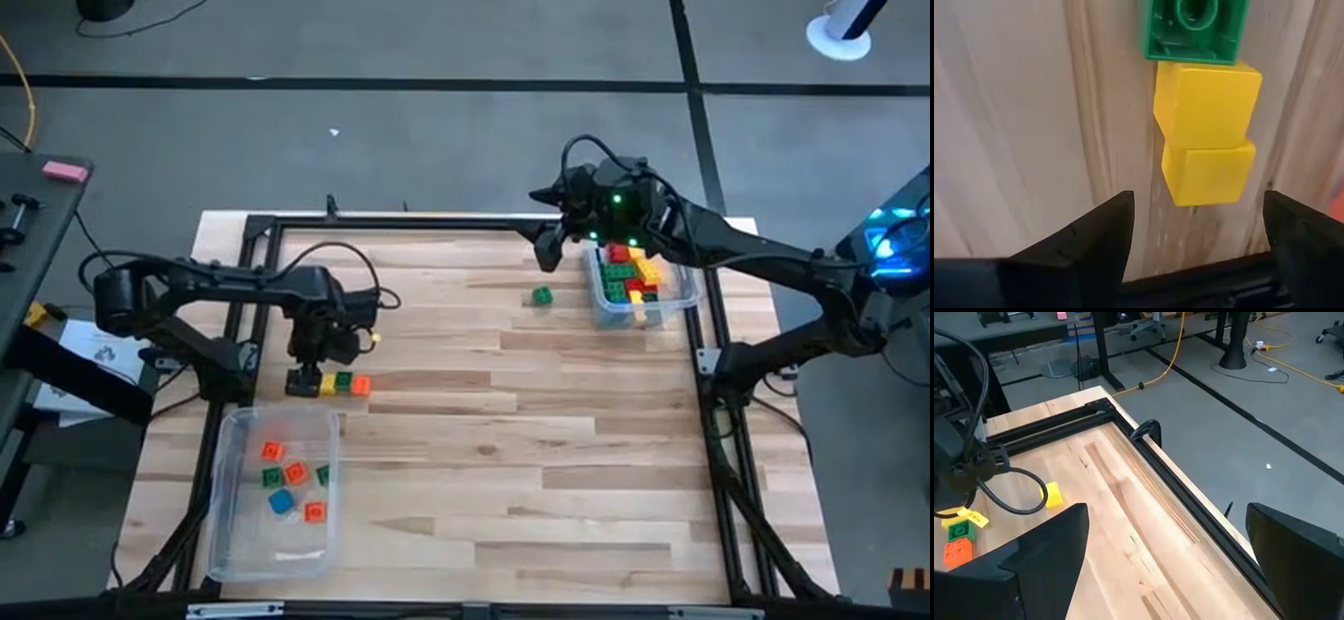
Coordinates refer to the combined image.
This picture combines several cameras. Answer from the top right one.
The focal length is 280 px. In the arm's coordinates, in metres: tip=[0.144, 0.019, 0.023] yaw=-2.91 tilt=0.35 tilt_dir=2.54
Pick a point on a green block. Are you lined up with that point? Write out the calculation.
Green block: pixel (1196, 28)
Spot straight below the gripper: (1196, 191)
Error right in the image ≈ -0.001 m
Error up in the image ≈ 0.062 m
Image right, in the arm's axes = (cos(yaw), sin(yaw)) = (cos(-2.91), sin(-2.91)) = (-0.973, -0.230)
Image up, in the arm's axes = (-sin(yaw), cos(yaw)) = (0.230, -0.973)
Move = error right * image right + error up * image up = -0.001 * (-0.973, -0.230) + 0.062 * (0.230, -0.973) = (0.015, -0.060) m
New position = tip + move = (0.144, 0.019) + (0.015, -0.060) = (0.159, -0.041) m
Length of the move = sqrt(0.015^2 + (-0.060)^2) = 0.062 m
Lined up (within 0.02 m)? 0.062 >= 0.02, so no
